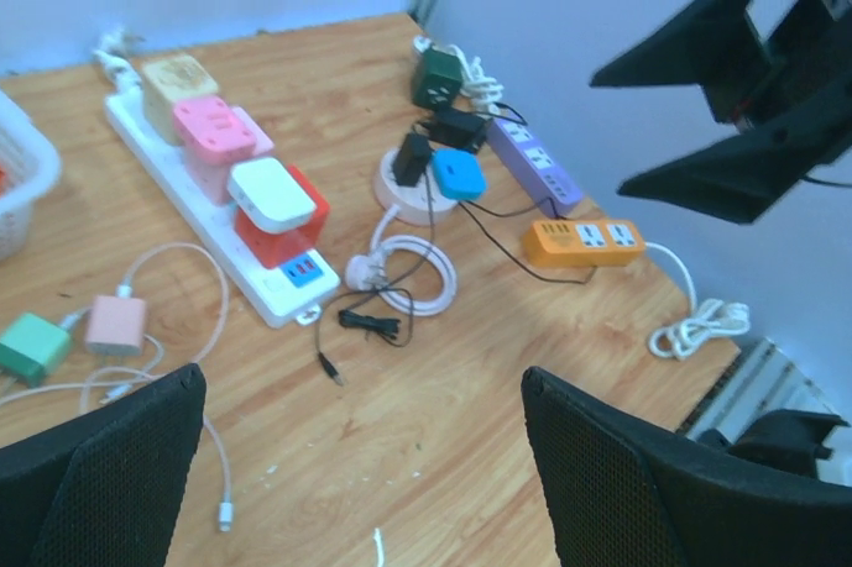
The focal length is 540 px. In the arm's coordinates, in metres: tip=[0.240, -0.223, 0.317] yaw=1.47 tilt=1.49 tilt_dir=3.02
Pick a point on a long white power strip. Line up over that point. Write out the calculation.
Long white power strip: at (285, 290)
Going straight down, the gripper lands at: (243, 553)
Offset right in the picture ≈ 0.002 m
Offset up in the picture ≈ 0.215 m
Picture right, in the arm's axes = (cos(yaw), sin(yaw)) = (cos(1.47), sin(1.47)) = (0.101, 0.995)
Picture up, in the arm's axes = (-sin(yaw), cos(yaw)) = (-0.995, 0.101)
Move = offset right × picture right + offset up × picture up = 0.002 × (0.101, 0.995) + 0.215 × (-0.995, 0.101) = (-0.214, 0.024) m
Goal = tip + move = (0.240, -0.223) + (-0.214, 0.024) = (0.026, -0.199) m
Length of the move = √((-0.214)² + 0.024²) = 0.215 m
Lined up before moving (within 0.02 m)? 0.215 ≥ 0.02, so no
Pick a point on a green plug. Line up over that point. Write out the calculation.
Green plug: at (30, 348)
Going straight down, the gripper lands at: (243, 553)
Offset right in the picture ≈ -0.181 m
Offset up in the picture ≈ 0.122 m
Picture right, in the arm's axes = (cos(yaw), sin(yaw)) = (cos(1.47), sin(1.47)) = (0.101, 0.995)
Picture up, in the arm's axes = (-sin(yaw), cos(yaw)) = (-0.995, 0.101)
Move = offset right × picture right + offset up × picture up = -0.181 × (0.101, 0.995) + 0.122 × (-0.995, 0.101) = (-0.140, -0.168) m
Goal = tip + move = (0.240, -0.223) + (-0.140, -0.168) = (0.100, -0.391) m
Length of the move = √((-0.140)² + (-0.168)²) = 0.219 m
Lined up before moving (within 0.02 m)? 0.219 ≥ 0.02, so no
